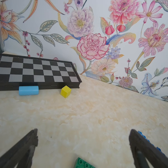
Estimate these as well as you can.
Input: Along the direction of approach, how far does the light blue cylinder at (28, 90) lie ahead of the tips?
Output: 20.3 centimeters
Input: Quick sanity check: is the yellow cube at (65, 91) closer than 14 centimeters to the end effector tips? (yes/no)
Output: no
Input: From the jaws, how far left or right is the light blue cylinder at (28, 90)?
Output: 18.1 centimeters to the left
